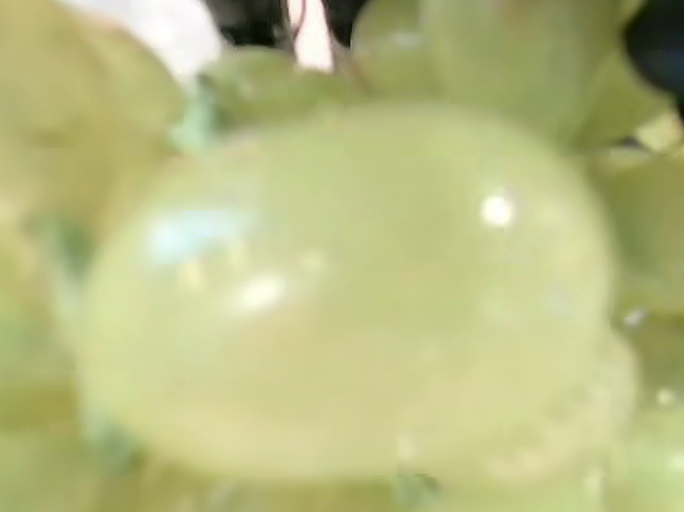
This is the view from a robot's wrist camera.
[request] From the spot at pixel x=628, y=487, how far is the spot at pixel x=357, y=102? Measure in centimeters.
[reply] Best guess: 6.7 cm.
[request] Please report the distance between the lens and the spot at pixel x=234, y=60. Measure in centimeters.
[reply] I'd say 7.1 cm.
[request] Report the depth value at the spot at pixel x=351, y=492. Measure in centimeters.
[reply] Somewhere near 5.8 cm.
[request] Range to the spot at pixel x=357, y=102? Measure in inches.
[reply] It's about 3.1 in away.
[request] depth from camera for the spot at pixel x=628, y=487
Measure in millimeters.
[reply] It's roughly 65 mm from the lens.
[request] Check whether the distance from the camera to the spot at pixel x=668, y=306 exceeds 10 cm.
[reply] no
